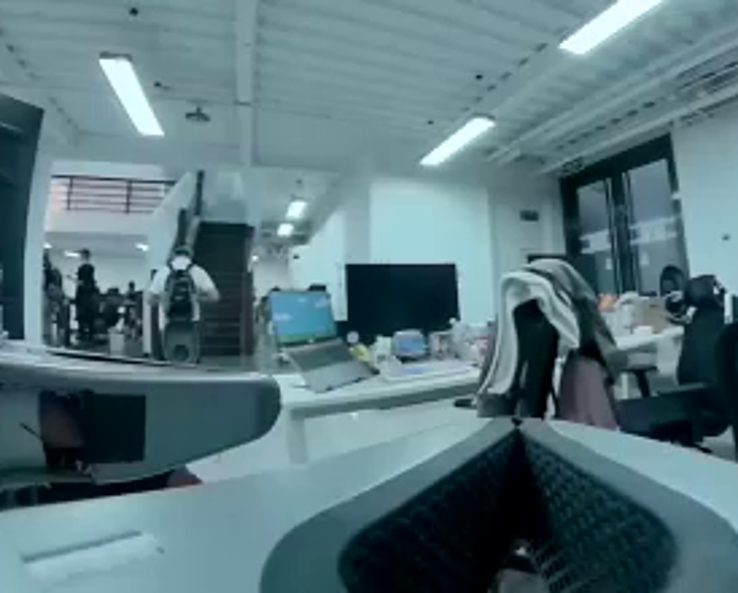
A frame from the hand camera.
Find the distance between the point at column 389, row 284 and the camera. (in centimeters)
213.7 cm
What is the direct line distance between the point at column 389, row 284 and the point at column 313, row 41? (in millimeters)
1777 mm
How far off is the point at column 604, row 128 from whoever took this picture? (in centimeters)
328.5 cm
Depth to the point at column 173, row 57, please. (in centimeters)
277.6 cm
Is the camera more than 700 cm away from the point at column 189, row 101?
no
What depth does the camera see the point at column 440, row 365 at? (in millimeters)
1999 mm
